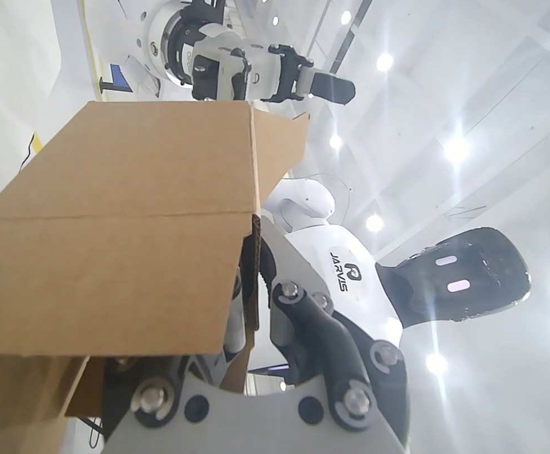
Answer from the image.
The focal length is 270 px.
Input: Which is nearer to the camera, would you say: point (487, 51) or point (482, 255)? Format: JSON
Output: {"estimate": "point (482, 255)"}
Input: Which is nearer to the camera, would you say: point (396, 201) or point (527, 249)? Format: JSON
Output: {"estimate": "point (527, 249)"}
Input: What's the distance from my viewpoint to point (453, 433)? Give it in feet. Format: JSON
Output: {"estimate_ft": 12.1}
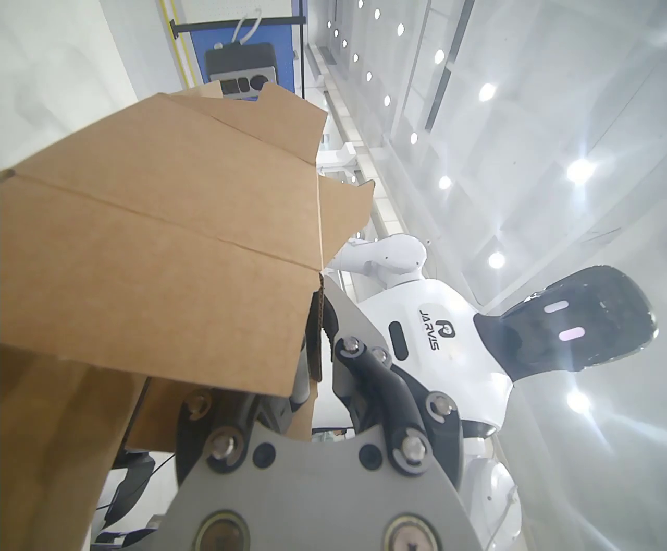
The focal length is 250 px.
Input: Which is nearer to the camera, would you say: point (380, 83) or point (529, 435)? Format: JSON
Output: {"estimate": "point (529, 435)"}
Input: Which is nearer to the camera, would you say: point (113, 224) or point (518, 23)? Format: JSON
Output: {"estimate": "point (113, 224)"}
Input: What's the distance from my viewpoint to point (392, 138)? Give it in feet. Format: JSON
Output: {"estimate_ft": 19.9}
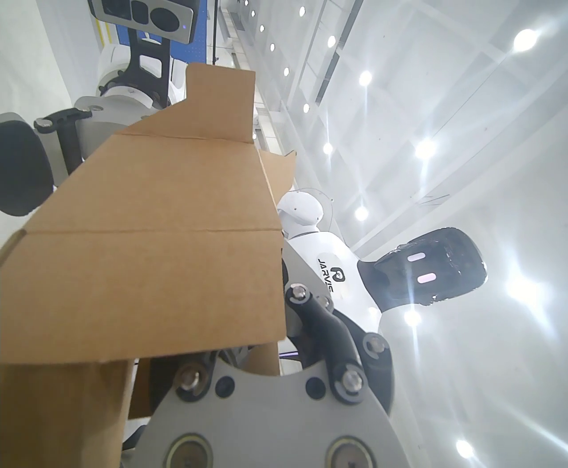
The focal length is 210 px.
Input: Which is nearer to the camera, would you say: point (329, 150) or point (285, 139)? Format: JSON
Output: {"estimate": "point (329, 150)"}
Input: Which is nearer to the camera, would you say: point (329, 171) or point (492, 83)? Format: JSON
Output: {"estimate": "point (492, 83)"}
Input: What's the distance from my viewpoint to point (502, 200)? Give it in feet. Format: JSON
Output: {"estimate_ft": 9.8}
